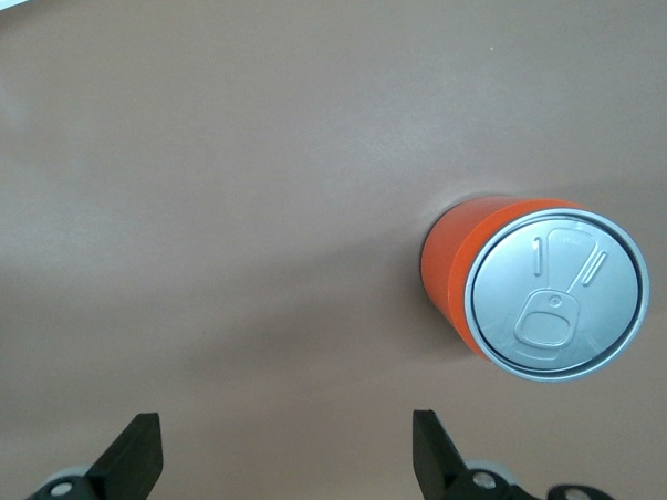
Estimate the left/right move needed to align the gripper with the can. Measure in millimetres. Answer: right 223mm
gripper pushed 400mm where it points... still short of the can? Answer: no
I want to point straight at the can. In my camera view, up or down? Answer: up
